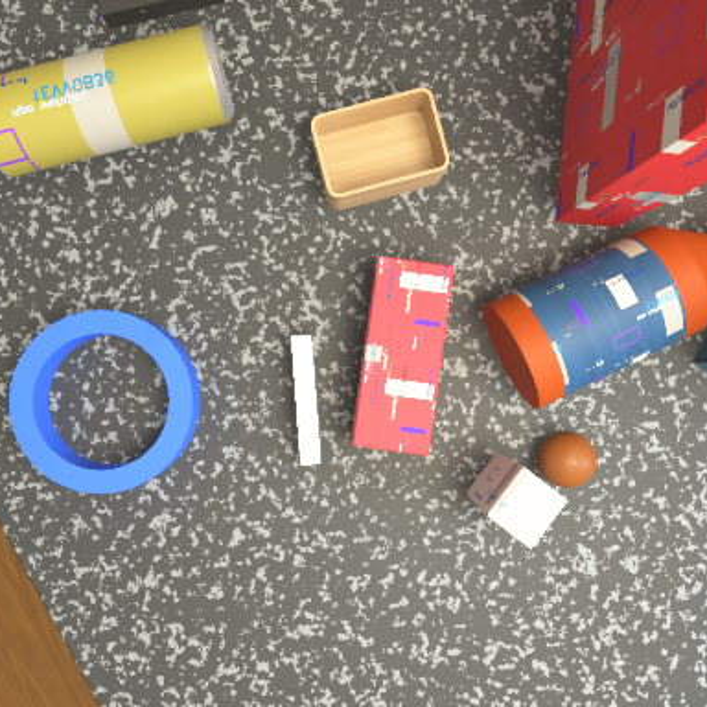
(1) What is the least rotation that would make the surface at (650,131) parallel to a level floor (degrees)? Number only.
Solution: 90
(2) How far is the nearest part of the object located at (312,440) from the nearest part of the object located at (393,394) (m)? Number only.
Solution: 0.02
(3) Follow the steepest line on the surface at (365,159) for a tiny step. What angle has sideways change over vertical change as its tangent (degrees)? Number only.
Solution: 90
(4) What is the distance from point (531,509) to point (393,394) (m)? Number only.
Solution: 0.09
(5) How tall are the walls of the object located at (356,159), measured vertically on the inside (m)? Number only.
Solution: 0.03
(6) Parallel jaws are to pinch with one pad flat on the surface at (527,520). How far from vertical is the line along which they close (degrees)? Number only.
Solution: 0
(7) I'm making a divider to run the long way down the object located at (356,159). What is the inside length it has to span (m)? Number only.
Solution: 0.06
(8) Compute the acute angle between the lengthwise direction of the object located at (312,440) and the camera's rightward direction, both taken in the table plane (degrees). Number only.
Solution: 86
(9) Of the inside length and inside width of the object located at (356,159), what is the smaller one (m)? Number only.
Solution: 0.04
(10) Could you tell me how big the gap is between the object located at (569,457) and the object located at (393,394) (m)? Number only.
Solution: 0.07
